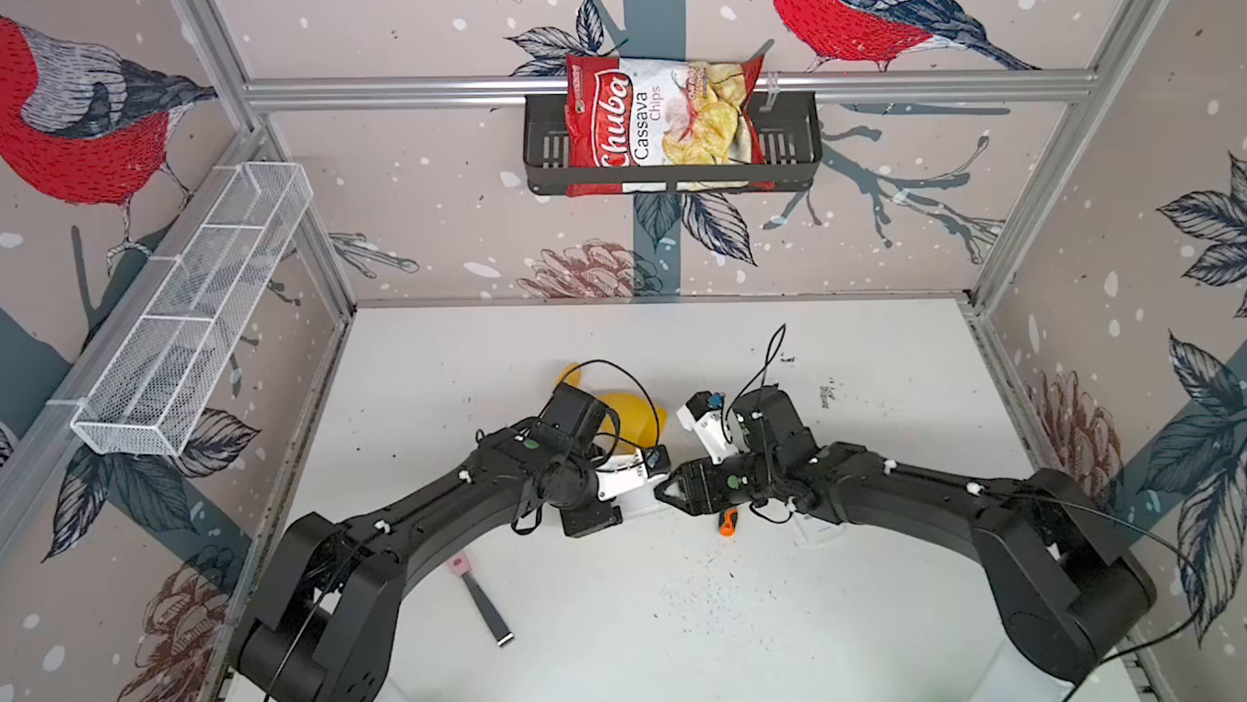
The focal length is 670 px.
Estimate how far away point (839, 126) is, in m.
1.026
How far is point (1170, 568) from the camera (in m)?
0.846
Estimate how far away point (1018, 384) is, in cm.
117.0
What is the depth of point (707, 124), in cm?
88.3
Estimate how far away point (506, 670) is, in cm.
83.8
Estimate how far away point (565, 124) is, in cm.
90.7
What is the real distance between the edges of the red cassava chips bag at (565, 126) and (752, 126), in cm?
24.8
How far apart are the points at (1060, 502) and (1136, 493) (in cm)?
54.4
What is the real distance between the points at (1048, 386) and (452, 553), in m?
0.996
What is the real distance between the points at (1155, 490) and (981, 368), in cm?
32.4
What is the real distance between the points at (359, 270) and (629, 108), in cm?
62.2
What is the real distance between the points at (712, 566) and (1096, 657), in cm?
50.1
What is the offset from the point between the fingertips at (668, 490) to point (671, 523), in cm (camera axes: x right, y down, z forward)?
0.8, 5.8, 5.3
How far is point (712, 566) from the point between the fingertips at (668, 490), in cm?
12.3
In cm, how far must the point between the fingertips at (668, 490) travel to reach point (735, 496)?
12.4
